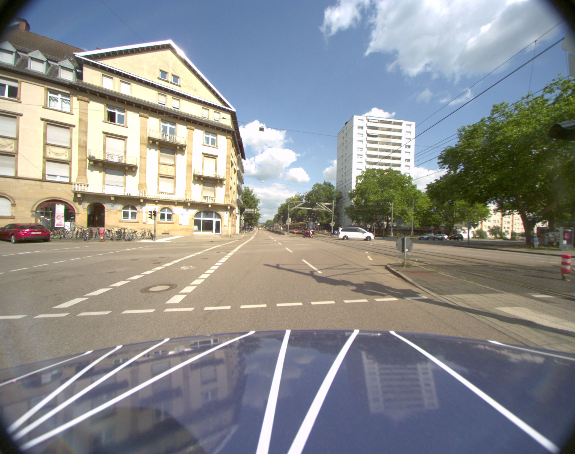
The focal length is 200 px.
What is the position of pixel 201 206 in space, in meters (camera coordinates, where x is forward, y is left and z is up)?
(27.43, 11.80, 3.04)

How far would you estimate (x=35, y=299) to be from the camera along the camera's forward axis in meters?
4.70

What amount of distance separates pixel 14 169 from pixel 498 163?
5353cm

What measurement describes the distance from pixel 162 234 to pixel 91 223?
7.60 metres

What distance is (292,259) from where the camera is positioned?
11.0 meters

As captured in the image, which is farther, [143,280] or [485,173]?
[485,173]

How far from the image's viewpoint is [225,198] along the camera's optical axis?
95.5ft

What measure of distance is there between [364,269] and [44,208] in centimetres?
2978

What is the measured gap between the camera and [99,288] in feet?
18.1

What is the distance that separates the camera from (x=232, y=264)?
9.02m

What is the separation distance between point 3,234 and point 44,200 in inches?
220

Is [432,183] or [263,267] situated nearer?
[263,267]

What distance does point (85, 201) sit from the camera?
69.8 ft

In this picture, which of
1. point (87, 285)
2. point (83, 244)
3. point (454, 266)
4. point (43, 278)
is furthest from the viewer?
point (83, 244)

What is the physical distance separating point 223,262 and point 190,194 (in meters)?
20.1

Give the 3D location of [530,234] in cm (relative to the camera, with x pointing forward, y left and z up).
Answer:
(2581, -3088, -66)

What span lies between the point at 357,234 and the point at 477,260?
667 inches

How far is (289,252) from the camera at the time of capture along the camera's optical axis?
1336 cm

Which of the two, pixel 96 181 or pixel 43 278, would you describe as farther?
pixel 96 181

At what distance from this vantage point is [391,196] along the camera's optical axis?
179 ft

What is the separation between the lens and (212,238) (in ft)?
85.7

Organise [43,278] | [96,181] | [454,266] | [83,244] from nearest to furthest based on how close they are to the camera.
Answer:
[43,278], [454,266], [83,244], [96,181]

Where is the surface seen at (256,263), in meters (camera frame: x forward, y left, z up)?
(9.44, 1.51, -1.58)
